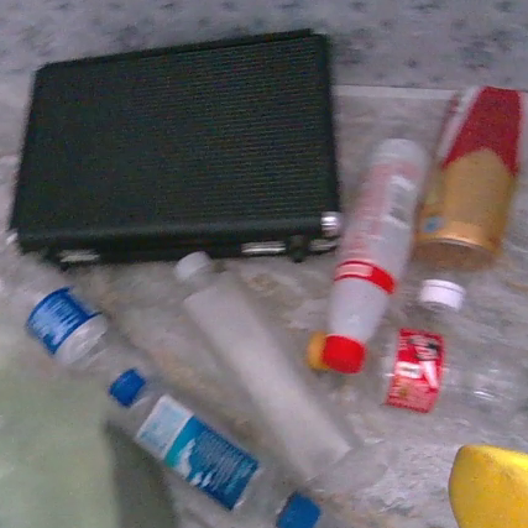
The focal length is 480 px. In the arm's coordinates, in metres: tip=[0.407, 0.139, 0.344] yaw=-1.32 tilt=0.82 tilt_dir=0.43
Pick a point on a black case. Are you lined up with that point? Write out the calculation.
Black case: at (163, 153)
Where the gripper would land, going straight down: (288, 471)
Offset right in the image ~ -0.086 m
Offset up in the image ~ 0.267 m
Image right, in the arm's axes = (cos(yaw), sin(yaw)) = (cos(-1.32), sin(-1.32)) = (0.248, -0.969)
Image up, in the arm's axes = (-sin(yaw), cos(yaw)) = (0.969, 0.248)
Move = offset right * image right + offset up * image up = -0.086 * (0.248, -0.969) + 0.267 * (0.969, 0.248) = (0.237, 0.150) m
Target = tip + move = (0.407, 0.139) + (0.237, 0.150) = (0.644, 0.289) m
Distance to move = sqrt(0.237**2 + 0.150**2) = 0.280 m
Lined up (within 0.02 m)? 0.280 >= 0.02, so no
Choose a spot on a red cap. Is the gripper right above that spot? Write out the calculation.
Red cap: at (345, 354)
Where the gripper would land, going straight down: (288, 471)
Offset right in the image ~ 0.048 m
Offset up in the image ~ 0.076 m
Image right, in the arm's axes = (cos(yaw), sin(yaw)) = (cos(-1.32), sin(-1.32)) = (0.248, -0.969)
Image up, in the arm's axes = (-sin(yaw), cos(yaw)) = (0.969, 0.248)
Move = offset right * image right + offset up * image up = 0.048 * (0.248, -0.969) + 0.076 * (0.969, 0.248) = (0.086, -0.028) m
Target = tip + move = (0.407, 0.139) + (0.086, -0.028) = (0.493, 0.111) m
Distance to move = sqrt(0.086**2 + (-0.028)**2) = 0.090 m
Lined up (within 0.02 m)? 0.090 >= 0.02, so no
